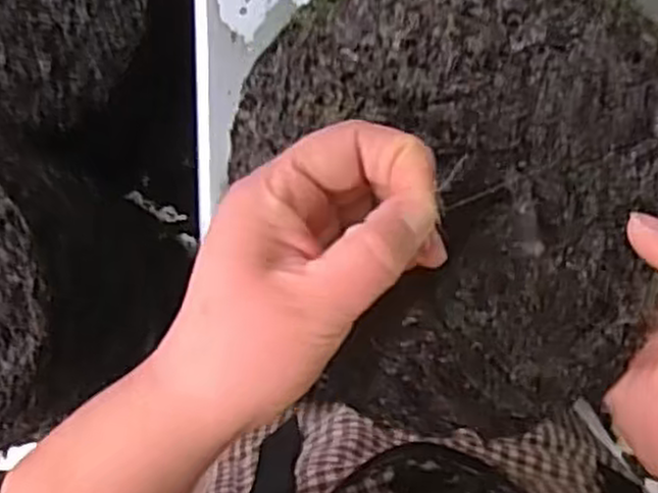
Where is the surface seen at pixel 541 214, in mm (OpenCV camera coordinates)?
(87, -11, 331)

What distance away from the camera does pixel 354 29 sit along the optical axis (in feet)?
1.134

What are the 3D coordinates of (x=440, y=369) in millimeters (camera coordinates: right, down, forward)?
(50, 57, 351)

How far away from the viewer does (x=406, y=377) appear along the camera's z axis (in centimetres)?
35.8

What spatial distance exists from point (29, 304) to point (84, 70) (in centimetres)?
21.5

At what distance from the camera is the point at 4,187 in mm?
463

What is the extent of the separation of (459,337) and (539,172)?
77 millimetres

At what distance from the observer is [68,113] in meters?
0.584

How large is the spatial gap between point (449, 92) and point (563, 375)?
0.128 meters

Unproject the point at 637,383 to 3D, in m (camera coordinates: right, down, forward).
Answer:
(0.130, 0.060, 0.330)

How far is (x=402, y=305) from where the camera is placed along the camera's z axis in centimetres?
35.5

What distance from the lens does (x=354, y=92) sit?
35.1cm

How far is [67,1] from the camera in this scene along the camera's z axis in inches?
23.57

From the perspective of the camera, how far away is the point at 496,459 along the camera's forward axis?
444mm

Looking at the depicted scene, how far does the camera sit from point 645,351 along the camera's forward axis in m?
0.330
